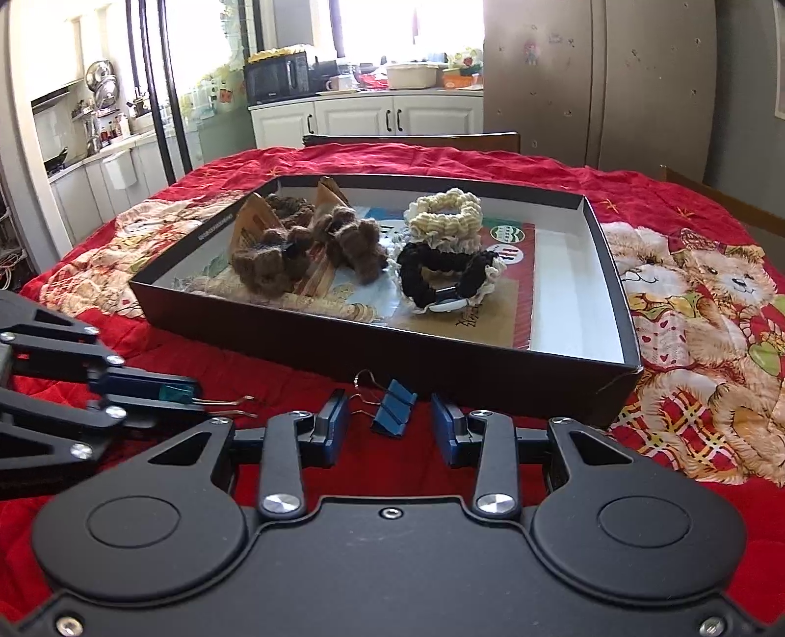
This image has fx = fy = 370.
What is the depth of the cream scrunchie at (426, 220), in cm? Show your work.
True size ≈ 5.5 cm
Edge pixels: (408, 223), (481, 209)
Size in pixels = √((481 − 408)² + (223 − 209)²) = 74 px
Depth = focal length × true size ÷ size in pixels = 370 × 5.5 ÷ 74 = 27.5 cm
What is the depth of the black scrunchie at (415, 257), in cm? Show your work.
True size ≈ 5.0 cm
Edge pixels: (399, 273), (483, 283)
Size in pixels = √((483 − 399)² + (283 − 273)²) = 85 px
Depth = focal length × true size ÷ size in pixels = 370 × 5.0 ÷ 85 = 21.8 cm
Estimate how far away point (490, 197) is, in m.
0.313
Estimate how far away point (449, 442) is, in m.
0.098
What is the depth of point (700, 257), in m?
0.258
